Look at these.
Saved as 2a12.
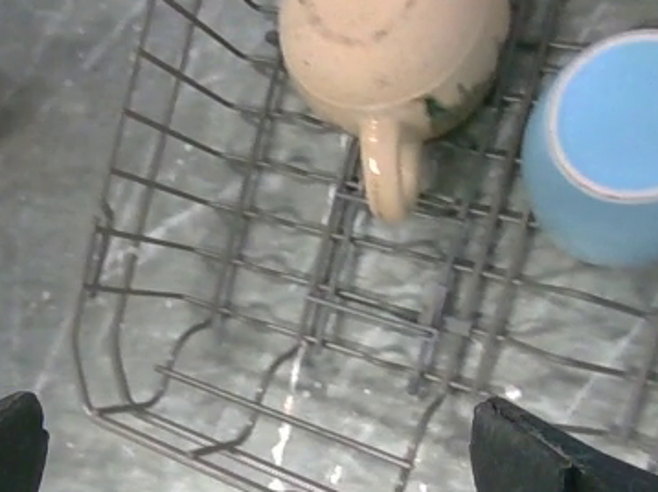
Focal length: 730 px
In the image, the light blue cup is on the right.
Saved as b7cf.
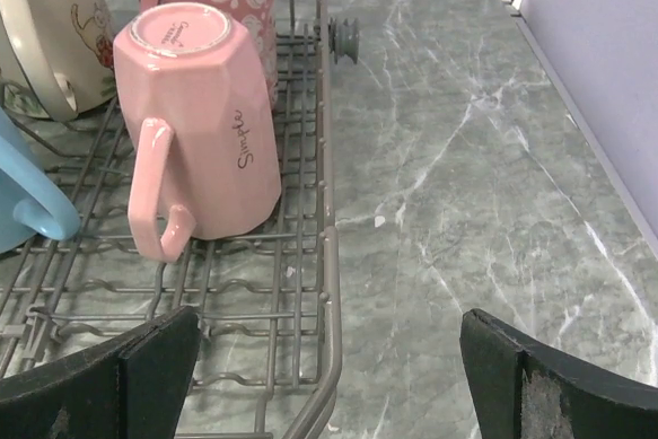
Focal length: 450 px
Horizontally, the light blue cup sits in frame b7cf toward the left.
